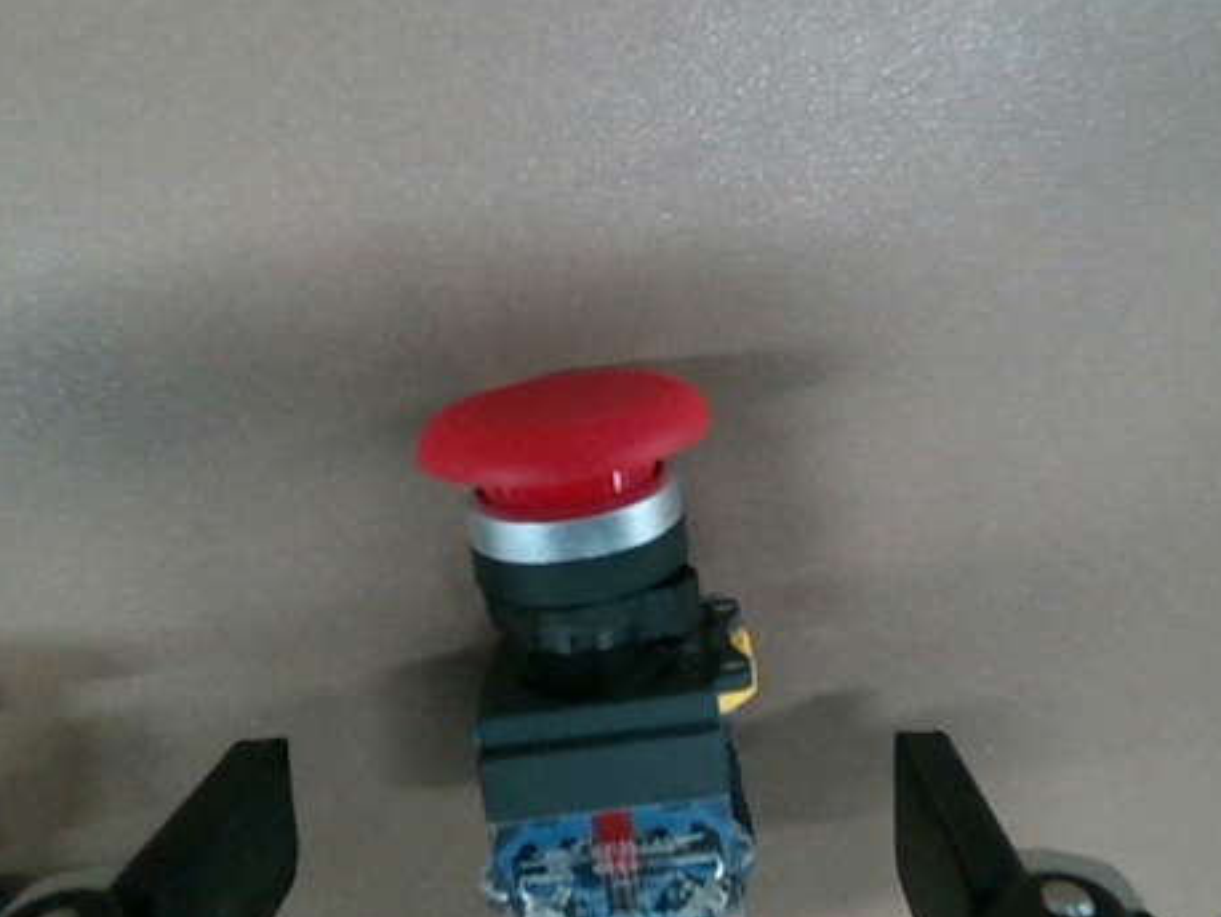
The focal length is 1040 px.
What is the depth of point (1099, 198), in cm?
15.2
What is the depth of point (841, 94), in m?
0.149
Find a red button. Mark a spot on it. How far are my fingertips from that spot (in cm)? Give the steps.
Where the fingertips would meet: pixel (593, 755), depth: about 16.4 cm
Red button: pixel (569, 443), depth: about 13.7 cm
Ahead = object depth - fingertip depth = 13.7 - 16.4 = -2.7 cm
Right of the fingertips: about -0.1 cm
Down from the fingertips: about -5.1 cm
Straight-line distance = sqrt(ahead^2 + right^2 + down^2) = sqrt((-2.7)^2 + (-0.1)^2 + (-5.1)^2) = 5.8 cm
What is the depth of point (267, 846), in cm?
14.0
